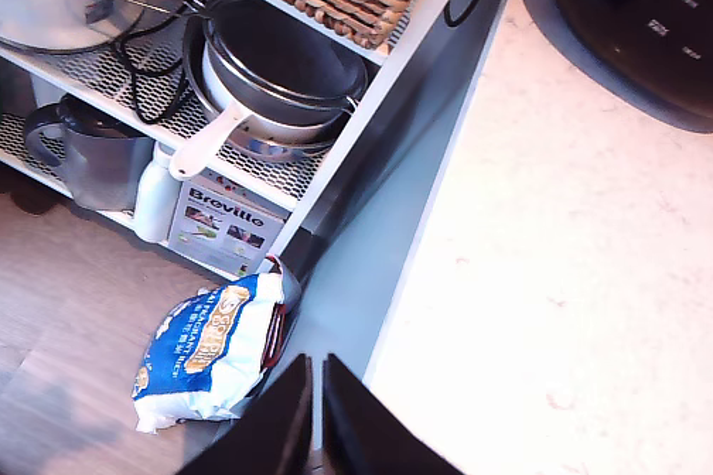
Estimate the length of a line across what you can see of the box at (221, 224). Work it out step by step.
True size: about 16.0 cm
Opposite edges: (179, 203), (267, 248)
Size in pixels = sqrt((267 - 179)^2 + (248 - 203)^2) = 99 px
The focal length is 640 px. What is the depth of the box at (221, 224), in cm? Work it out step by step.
Distance = focal length * true size / size in pixels = 640 * 16.0 / 99 = 103.4 cm
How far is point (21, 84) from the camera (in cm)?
106.3
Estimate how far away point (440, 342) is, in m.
0.386
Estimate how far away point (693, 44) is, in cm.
46.2
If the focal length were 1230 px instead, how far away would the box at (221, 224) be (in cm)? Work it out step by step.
Distance = focal length * true size / size in pixels = 1230 * 16.0 / 99 = 198.8 cm
